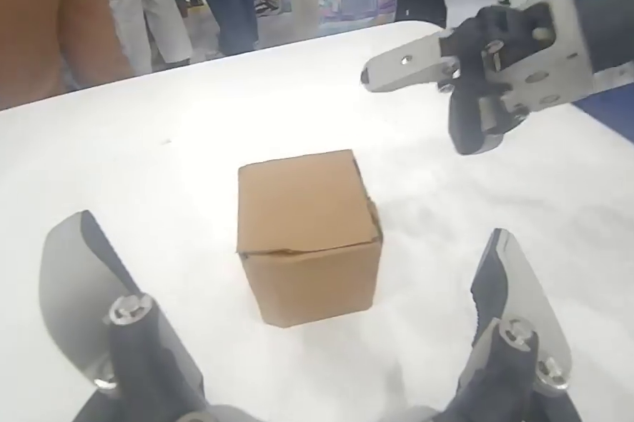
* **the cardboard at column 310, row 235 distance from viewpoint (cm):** 19.4
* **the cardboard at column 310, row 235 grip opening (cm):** 8.1
